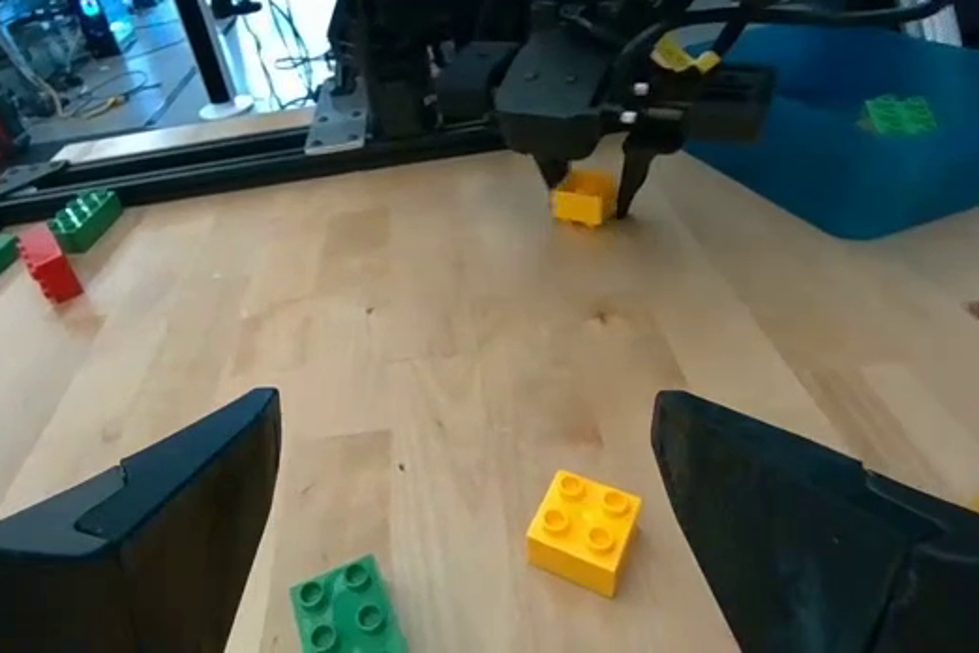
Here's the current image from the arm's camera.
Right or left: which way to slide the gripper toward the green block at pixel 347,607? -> left
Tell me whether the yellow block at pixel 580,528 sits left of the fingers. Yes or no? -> no
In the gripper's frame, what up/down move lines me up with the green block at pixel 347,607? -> down by 10.4 centimeters
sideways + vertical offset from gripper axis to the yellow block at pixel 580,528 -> right by 4.9 centimeters, then down by 8.6 centimeters
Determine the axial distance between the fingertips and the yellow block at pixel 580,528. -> 7.9 centimeters
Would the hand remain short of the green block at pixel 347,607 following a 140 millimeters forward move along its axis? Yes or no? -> no
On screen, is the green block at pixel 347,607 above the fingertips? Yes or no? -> no
